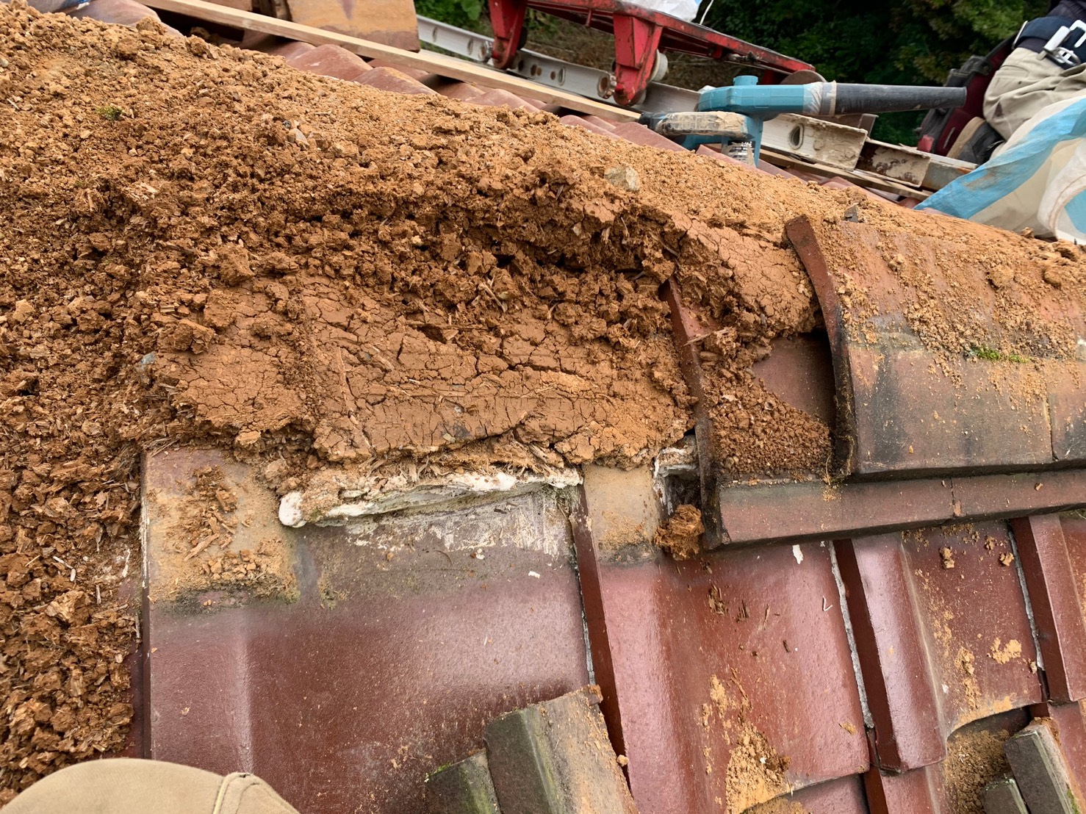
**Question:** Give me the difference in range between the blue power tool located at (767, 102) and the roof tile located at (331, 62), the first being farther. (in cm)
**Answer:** 37.1 cm.

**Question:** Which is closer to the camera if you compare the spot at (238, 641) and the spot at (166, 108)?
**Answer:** The spot at (238, 641).

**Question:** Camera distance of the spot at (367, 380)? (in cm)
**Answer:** 100.5 cm.

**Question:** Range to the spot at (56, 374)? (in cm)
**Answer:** 98.1 cm.

